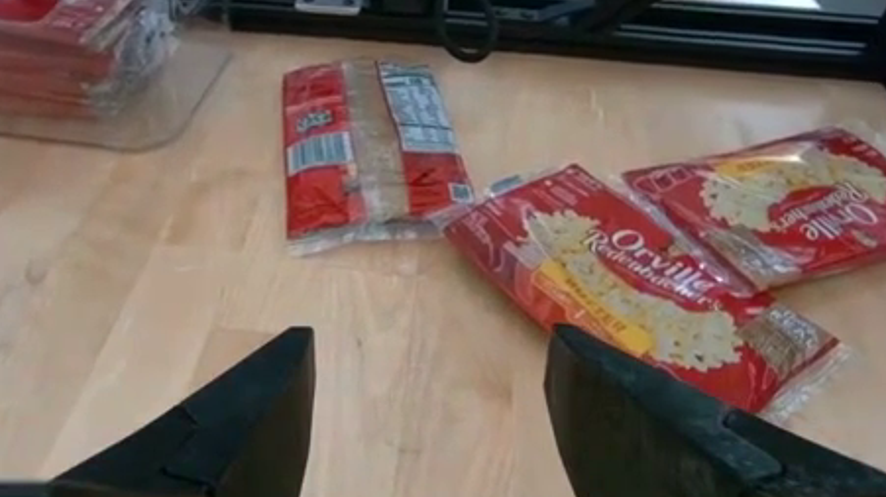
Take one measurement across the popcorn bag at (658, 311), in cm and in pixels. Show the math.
True size ≈ 16.7 cm
Opposite edges: (489, 198), (796, 404)
Size in the image = √((796 − 489)² + (404 − 198)²) = 370 px
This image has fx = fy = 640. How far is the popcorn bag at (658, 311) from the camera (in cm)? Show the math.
Distance = focal length × true size ÷ size in the image = 640 × 16.7 ÷ 370 = 28.9 cm
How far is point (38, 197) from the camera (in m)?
0.360
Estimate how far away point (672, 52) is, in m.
0.464
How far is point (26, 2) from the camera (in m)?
0.362
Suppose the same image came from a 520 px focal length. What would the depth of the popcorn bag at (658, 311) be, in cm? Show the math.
Distance = focal length × true size ÷ size in the image = 520 × 16.7 ÷ 370 = 23.5 cm
